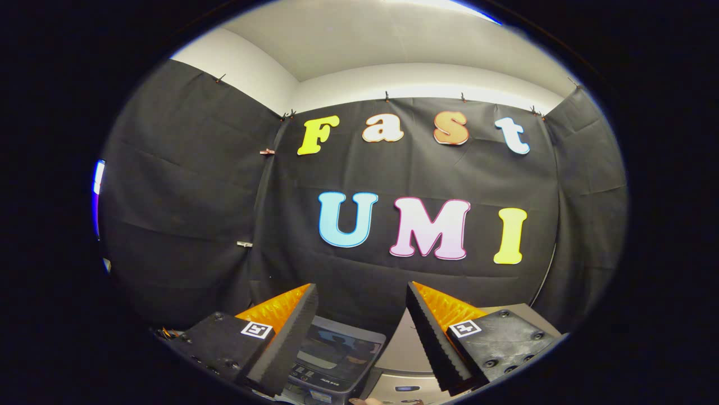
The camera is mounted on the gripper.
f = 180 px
The actual distance between the point at column 335, row 94 and the point at column 422, row 235 is close to 195.5 cm.
As for the point at column 422, row 235 and the point at column 339, row 216, the farther away is the point at column 339, row 216.
From the camera's viewpoint, the farther of the point at column 335, row 94 and the point at column 393, row 241 is the point at column 335, row 94.
